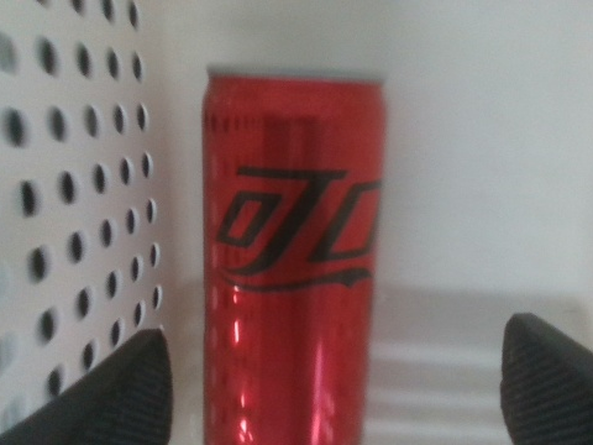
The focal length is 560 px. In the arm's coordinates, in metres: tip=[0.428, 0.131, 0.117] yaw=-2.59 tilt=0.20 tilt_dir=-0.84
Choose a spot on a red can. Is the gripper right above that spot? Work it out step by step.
Red can: at (292, 122)
Going straight down, the gripper lands at: (341, 295)
Gap right in the picture ≈ -0.012 m
Gap up in the picture ≈ 0.052 m
Picture right, in the arm's axes = (cos(yaw), sin(yaw)) = (cos(-2.59), sin(-2.59)) = (-0.852, -0.524)
Picture up, in the arm's axes = (-sin(yaw), cos(yaw)) = (0.524, -0.852)
Move = gap right × picture right + gap up × picture up = -0.012 × (-0.852, -0.524) + 0.052 × (0.524, -0.852) = (0.037, -0.038) m
Target = tip + move = (0.428, 0.131) + (0.037, -0.038) = (0.465, 0.093) m
Length of the move = √(0.037² + (-0.038)²) = 0.053 m
Lined up (within 0.02 m)? 0.053 ≥ 0.02, so no
